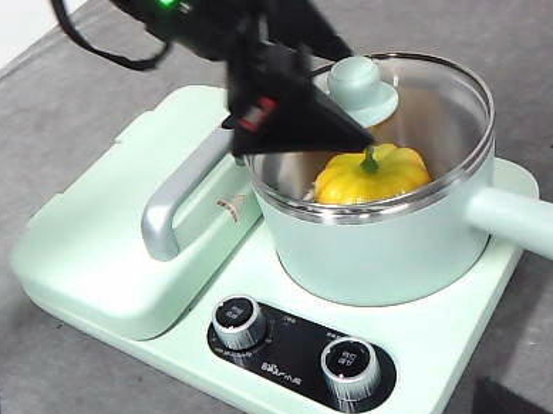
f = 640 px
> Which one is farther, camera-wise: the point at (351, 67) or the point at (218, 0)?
the point at (351, 67)
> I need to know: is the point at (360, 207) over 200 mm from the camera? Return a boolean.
true
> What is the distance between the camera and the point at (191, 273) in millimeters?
455 mm
